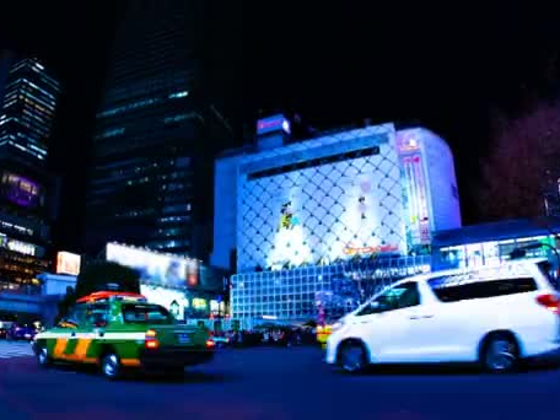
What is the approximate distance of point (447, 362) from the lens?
34.1 ft

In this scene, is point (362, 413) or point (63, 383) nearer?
point (362, 413)

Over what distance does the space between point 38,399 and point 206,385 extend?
286 centimetres

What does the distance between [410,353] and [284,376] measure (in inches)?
99.9

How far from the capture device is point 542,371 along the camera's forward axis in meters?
9.23

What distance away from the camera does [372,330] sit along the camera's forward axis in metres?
10.4

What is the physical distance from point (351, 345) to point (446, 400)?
13.9 feet

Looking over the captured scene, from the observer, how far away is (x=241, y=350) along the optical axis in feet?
82.7

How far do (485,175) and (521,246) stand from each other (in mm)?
46592

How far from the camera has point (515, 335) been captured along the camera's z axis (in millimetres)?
9167

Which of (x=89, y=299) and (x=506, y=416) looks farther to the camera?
(x=89, y=299)

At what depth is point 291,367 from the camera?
499 inches

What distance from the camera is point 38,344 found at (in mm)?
12311

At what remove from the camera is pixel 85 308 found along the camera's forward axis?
11223 millimetres

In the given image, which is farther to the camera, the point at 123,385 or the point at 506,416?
the point at 123,385

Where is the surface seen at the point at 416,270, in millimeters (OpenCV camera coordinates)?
(20807, 9288, 79615)

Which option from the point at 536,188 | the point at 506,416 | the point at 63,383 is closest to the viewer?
the point at 506,416

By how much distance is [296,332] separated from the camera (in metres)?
34.0

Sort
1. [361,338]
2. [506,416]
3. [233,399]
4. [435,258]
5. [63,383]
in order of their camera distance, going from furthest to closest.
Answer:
[435,258], [361,338], [63,383], [233,399], [506,416]

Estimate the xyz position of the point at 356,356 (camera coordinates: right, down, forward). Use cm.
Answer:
(156, 301, 1058)

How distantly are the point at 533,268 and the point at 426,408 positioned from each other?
4.56 metres

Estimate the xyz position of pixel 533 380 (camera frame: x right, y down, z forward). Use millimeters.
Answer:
(3863, 2603, 8098)

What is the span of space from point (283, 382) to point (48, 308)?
226 ft
